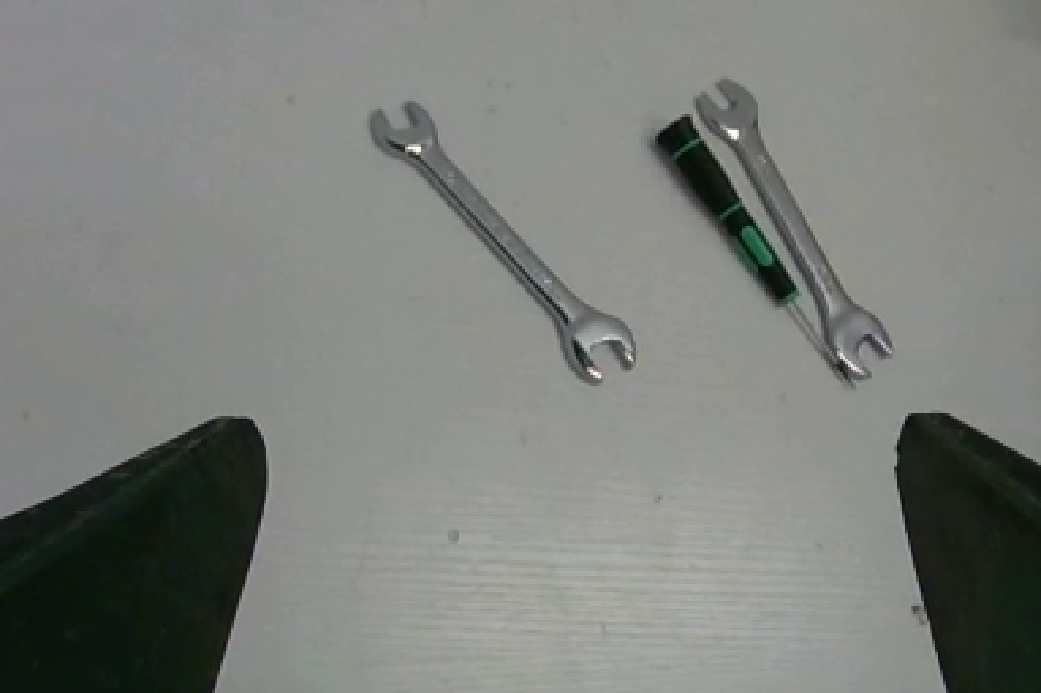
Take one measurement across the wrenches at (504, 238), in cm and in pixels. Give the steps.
True size ≈ 11.5 cm
Edge pixels: (403, 122), (599, 348)
Apparent size = √((599 - 403)² + (348 - 122)²) = 299 px
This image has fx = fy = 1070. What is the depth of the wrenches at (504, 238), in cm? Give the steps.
Depth = focal length × true size / apparent size = 1070 × 11.5 / 299 = 41.2 cm
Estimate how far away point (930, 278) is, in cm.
49.4
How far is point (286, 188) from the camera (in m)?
0.387
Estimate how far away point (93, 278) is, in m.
0.352
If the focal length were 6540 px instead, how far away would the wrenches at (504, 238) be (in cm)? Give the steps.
Depth = focal length × true size / apparent size = 6540 × 11.5 / 299 = 251.5 cm
